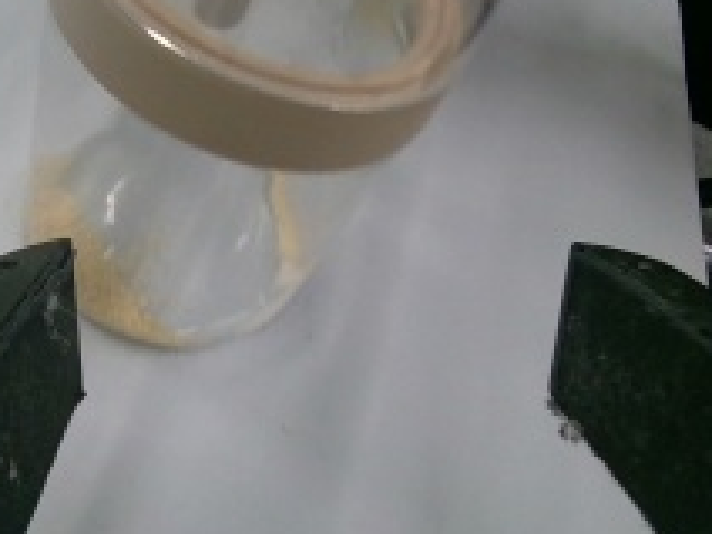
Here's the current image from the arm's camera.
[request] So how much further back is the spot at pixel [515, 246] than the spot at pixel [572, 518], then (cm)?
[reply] about 4.8 centimetres
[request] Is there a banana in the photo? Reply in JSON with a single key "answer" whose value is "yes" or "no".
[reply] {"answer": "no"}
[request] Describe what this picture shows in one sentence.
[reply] Two dark gripper fingers reach over a white surface, with a clear container that has a beige rim and some yellowish material near its bottom standing toward the upper left.
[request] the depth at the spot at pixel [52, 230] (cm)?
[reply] about 18.4 centimetres
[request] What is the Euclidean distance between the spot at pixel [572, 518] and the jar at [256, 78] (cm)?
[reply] about 15.7 centimetres
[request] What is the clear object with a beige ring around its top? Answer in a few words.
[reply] A clear jar or container
